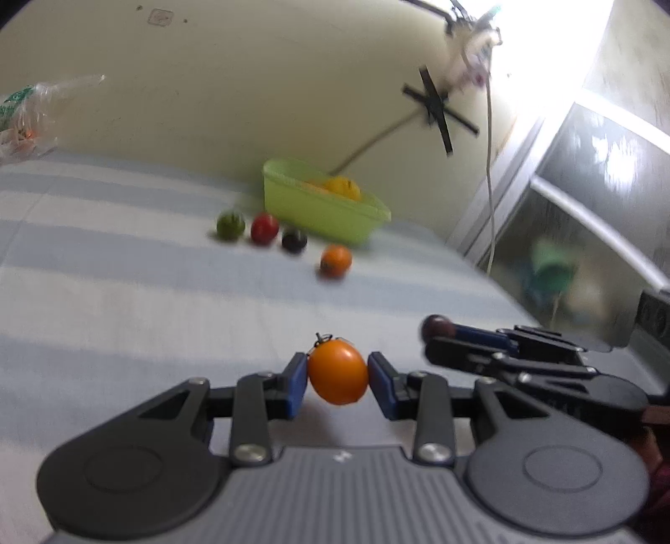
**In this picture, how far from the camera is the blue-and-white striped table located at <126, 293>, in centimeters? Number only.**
17.0

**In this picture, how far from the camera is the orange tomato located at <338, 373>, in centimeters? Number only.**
13.9

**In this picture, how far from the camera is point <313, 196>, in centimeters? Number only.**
34.6

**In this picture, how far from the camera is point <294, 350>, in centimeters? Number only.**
20.3

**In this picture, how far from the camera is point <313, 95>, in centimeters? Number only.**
42.5

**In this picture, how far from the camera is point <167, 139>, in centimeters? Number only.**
37.1

